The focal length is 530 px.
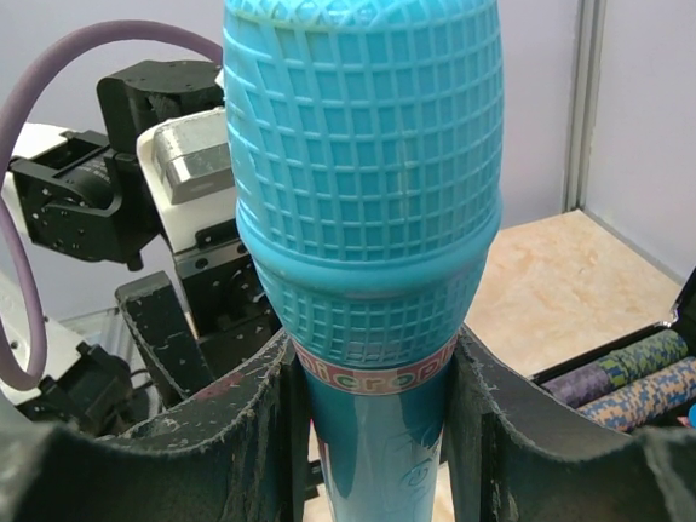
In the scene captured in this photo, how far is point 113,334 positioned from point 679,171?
842 millimetres

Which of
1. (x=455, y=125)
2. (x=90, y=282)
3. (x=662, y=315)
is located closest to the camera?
(x=455, y=125)

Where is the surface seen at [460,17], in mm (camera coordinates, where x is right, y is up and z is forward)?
(13, 29, 60)

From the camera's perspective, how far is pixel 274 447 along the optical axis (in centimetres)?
9.1

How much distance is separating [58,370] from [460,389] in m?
0.492

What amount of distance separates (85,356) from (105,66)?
364mm

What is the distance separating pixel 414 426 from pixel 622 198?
837mm

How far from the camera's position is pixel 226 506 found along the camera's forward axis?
0.066 m

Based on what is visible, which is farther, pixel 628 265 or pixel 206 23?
pixel 628 265

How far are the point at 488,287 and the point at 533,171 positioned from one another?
0.891 feet

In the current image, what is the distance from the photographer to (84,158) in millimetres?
342

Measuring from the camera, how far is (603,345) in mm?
575

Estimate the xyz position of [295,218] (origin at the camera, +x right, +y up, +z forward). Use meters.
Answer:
(-0.007, 0.006, 0.072)

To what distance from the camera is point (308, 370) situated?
0.105 m

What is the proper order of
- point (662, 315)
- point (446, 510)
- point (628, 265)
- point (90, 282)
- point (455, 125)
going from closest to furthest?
1. point (455, 125)
2. point (446, 510)
3. point (662, 315)
4. point (628, 265)
5. point (90, 282)

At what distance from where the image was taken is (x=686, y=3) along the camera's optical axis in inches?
23.86

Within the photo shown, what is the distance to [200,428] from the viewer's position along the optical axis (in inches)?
3.02

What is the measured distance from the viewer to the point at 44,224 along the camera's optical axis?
33.7 cm

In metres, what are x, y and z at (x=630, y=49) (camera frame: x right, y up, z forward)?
(0.409, 0.308, 0.718)

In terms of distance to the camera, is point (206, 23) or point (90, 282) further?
point (90, 282)

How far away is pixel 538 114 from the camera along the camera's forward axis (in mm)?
841

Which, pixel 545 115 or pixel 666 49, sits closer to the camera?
pixel 666 49

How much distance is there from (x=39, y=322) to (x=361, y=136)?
48.6cm
